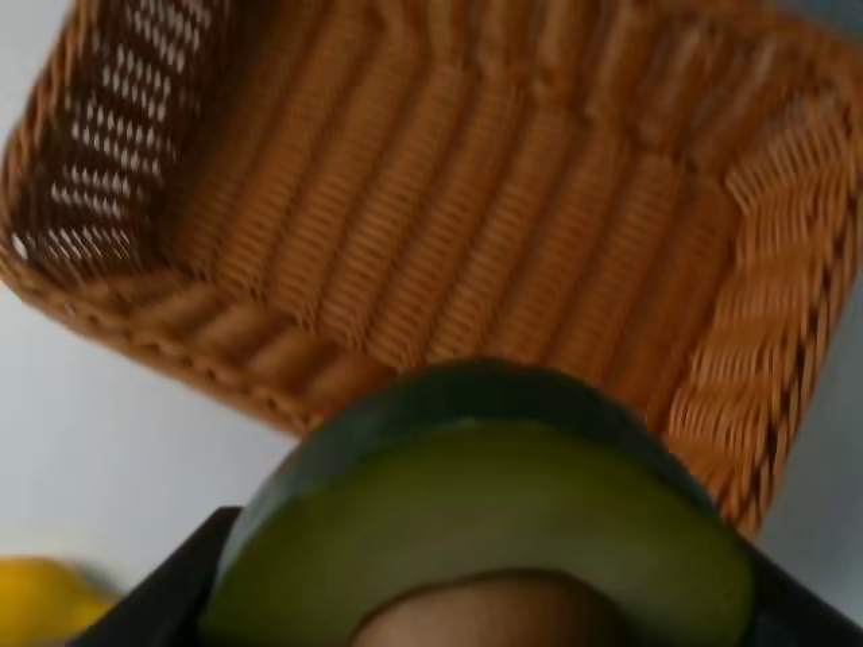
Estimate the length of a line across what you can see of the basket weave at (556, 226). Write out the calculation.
True size ≈ 30.4 cm
Endpoints: (27, 108), (847, 291)
Size in the image = √((847 - 27)² + (291 - 108)²) = 840 px
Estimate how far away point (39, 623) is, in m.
0.087
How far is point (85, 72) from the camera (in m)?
0.314
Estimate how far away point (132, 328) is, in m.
0.301
